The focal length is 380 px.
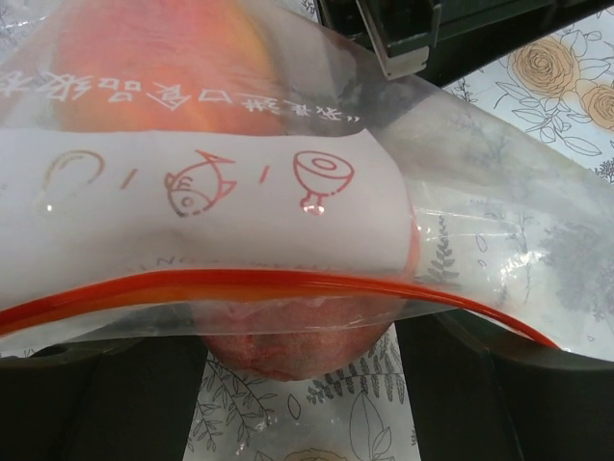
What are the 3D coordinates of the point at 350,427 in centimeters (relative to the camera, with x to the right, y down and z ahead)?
(1.7, 7.8, 14.7)

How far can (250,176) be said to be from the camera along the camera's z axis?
88mm

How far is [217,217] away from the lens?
8.4cm

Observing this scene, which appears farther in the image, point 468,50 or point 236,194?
point 468,50

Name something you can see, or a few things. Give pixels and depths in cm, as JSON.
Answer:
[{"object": "peach", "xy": [297, 346], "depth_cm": 10.6}, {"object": "orange-red zip strip", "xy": [239, 281], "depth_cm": 8.4}]

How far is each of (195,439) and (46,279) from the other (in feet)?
0.308

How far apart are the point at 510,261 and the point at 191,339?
139mm

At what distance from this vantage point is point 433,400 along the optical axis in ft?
0.333

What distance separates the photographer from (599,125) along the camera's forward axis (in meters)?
0.196

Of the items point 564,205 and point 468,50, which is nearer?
point 468,50

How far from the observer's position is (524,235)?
175mm

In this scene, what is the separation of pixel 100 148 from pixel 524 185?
18.0 cm

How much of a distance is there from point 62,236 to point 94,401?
35mm

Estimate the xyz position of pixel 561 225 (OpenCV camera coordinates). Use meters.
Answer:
(0.122, -0.003, 0.179)

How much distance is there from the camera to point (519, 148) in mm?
186

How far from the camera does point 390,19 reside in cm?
7.5

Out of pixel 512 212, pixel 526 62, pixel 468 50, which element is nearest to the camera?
pixel 468 50

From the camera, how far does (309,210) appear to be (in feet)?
0.290
